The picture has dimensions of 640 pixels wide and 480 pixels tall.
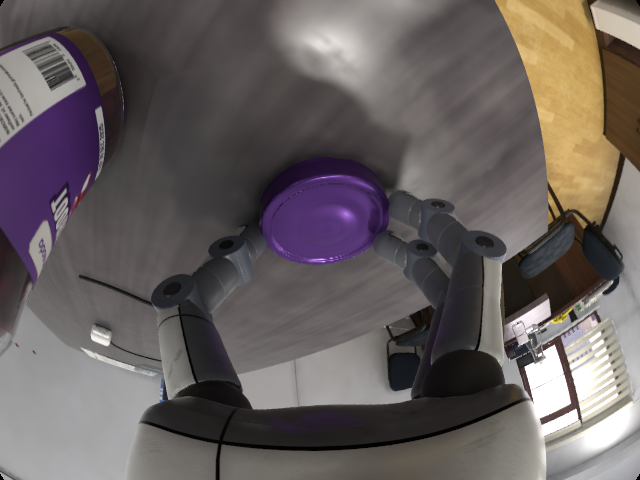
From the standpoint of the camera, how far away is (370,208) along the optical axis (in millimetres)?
117

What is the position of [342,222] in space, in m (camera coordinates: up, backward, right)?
(0.009, -0.122, 0.012)

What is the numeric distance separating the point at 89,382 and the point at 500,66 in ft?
4.364

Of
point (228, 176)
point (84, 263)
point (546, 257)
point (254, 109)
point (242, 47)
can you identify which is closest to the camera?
point (242, 47)

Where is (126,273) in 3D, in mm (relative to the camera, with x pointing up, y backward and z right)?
(-30, -162, -172)

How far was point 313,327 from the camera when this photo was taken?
280 mm

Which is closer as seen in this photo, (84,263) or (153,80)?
(153,80)

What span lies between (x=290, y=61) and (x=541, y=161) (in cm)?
17.4

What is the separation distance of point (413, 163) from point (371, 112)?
3.8 cm

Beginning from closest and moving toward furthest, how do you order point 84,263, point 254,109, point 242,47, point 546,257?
point 242,47 < point 254,109 < point 84,263 < point 546,257

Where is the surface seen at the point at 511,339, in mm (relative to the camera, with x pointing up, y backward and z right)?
(-804, -1376, 1548)

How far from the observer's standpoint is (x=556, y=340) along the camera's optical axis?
1962 mm

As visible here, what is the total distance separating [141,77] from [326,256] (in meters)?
0.137

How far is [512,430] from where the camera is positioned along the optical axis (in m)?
0.018

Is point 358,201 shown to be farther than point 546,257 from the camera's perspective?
No

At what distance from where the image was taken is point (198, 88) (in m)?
0.074

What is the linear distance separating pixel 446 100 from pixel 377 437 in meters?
0.121

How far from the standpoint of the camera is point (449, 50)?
6.7 cm

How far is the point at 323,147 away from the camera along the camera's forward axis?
0.104 meters

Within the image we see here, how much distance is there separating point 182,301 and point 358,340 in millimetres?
1839

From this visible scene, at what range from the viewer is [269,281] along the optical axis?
0.187m

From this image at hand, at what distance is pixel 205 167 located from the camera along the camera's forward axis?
0.339 feet

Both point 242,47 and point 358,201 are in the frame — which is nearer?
point 242,47
